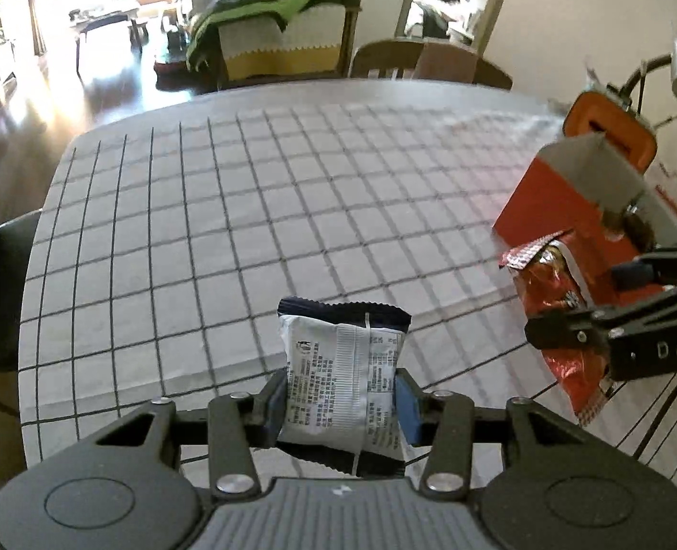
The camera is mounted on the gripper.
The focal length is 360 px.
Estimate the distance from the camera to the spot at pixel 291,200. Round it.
37 centimeters.
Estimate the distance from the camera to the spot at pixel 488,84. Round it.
80 centimeters.
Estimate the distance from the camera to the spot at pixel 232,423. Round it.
8 centimeters.
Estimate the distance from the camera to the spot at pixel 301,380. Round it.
14 centimeters.
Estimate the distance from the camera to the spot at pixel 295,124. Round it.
46 centimeters.
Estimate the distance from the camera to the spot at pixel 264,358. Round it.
27 centimeters.
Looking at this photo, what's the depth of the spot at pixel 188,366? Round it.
25 centimeters.
